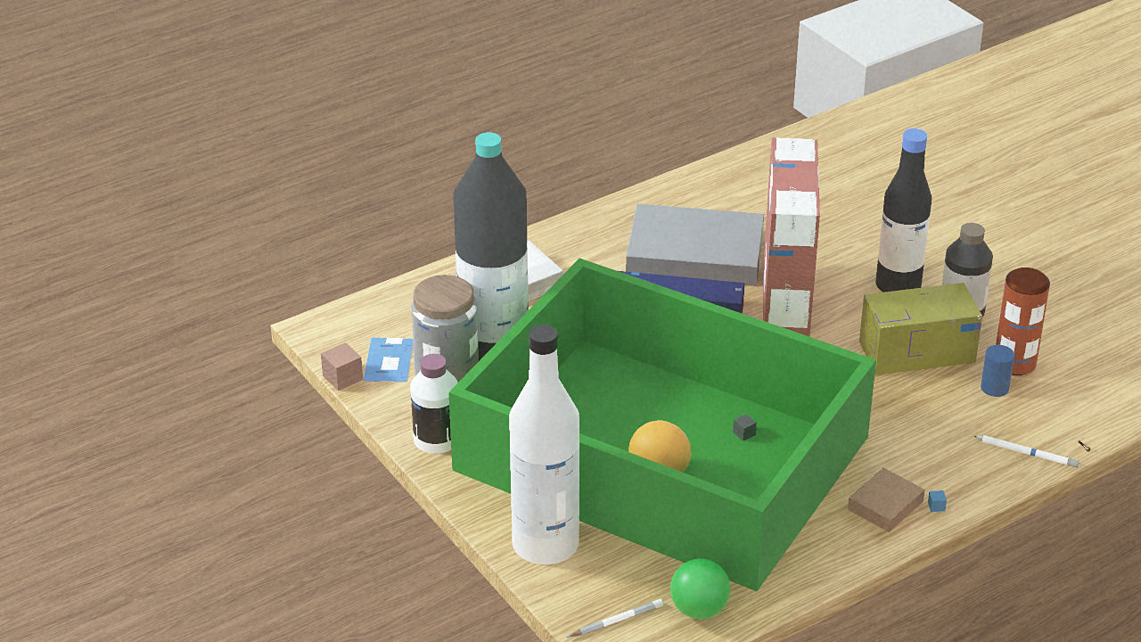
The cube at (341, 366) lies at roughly nine feet from the camera.
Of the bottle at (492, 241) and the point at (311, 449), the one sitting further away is the point at (311, 449).
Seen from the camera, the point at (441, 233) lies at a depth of fourteen feet.
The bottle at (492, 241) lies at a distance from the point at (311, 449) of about four feet.
